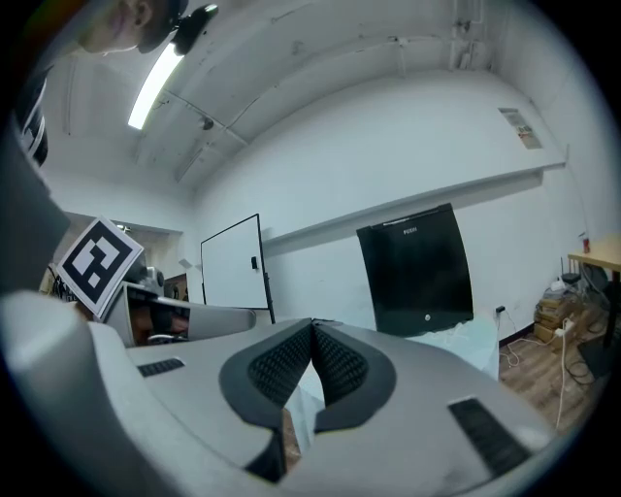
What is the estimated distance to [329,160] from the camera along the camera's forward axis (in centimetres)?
123.0

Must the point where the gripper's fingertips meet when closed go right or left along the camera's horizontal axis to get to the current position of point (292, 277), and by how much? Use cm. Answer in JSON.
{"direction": "left", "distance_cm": 18.7}

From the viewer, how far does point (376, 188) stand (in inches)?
40.80

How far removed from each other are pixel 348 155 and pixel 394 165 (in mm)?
402

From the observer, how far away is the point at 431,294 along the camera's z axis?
445 mm

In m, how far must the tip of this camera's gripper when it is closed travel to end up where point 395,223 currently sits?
0.554

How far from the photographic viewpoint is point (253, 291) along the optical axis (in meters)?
1.268

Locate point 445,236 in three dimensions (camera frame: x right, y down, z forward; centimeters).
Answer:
(50.1, -3.9, 43.4)

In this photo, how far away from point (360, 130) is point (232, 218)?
5.799ft

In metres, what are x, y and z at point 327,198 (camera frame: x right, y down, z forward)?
(0.135, -0.410, 1.208)

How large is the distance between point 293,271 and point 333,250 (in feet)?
1.522

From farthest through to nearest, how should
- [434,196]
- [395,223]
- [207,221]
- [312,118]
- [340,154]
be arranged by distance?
[207,221], [312,118], [340,154], [434,196], [395,223]

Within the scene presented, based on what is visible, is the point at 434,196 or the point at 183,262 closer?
the point at 434,196

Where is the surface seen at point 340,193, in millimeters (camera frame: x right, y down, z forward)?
(236, -440, 1164)

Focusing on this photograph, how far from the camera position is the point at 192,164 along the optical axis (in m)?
1.878

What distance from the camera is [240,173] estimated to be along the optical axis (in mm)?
1797

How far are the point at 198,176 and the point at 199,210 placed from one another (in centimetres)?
65.6

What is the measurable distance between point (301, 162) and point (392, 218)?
1020mm

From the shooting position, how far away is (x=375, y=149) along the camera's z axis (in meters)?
1.052

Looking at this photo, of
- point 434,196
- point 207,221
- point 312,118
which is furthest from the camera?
point 207,221

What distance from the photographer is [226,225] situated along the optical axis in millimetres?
1807

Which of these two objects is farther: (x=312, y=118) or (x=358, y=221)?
(x=312, y=118)

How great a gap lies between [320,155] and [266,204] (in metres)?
0.746

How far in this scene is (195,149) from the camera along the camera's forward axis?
178.7cm

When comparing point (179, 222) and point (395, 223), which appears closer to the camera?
point (395, 223)

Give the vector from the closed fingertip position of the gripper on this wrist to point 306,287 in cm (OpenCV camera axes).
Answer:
(-4.6, 34.6, 128.4)

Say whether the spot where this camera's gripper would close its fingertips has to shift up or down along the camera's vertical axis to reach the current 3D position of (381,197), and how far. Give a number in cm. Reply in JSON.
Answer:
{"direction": "up", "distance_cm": 42.5}
